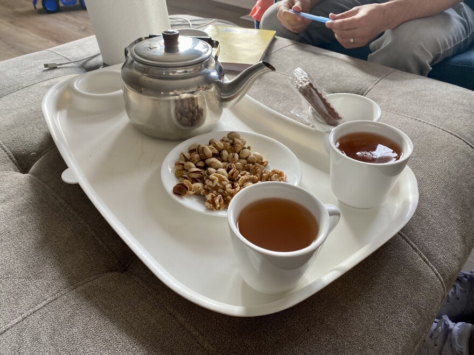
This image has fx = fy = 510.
Input: teleop here, will the white teacup @ <271, 261> fit between the pads at 7 in open? Answer yes or no.
Output: yes
Input: Which of these two is the bigger thing: the teapot lid, the white plate of nuts?
Output: In real life, the white plate of nuts.
Input: How long is the stainless steel teapot from one end to the other?
Output: It's 8 in long.
Input: Q: distance between the white plate of nuts @ <224, 168> and the stainless steel teapot @ <179, 84>?
Output: roughly 5 in
